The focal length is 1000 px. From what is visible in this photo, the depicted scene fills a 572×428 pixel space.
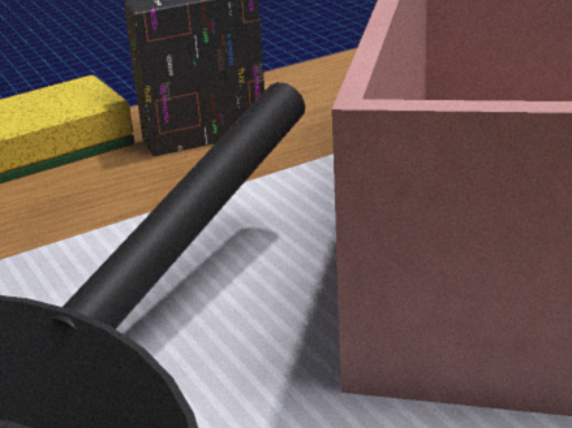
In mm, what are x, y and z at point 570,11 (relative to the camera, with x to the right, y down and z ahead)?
(150, -108, 558)

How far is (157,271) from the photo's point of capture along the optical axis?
0.40 meters

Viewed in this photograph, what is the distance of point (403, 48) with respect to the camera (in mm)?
462

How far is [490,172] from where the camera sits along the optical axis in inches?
13.23

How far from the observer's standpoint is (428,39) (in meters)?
0.58

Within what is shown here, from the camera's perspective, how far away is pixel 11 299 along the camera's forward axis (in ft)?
1.25

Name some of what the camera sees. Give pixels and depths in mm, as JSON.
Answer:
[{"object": "sponge", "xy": [46, 129], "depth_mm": 579}, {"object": "box", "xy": [194, 63], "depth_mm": 579}]

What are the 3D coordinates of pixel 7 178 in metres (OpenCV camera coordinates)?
(-0.165, -0.021, 0.578)

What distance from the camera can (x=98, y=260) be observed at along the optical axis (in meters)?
0.49

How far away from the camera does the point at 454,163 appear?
13.27 inches

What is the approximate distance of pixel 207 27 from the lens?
572mm
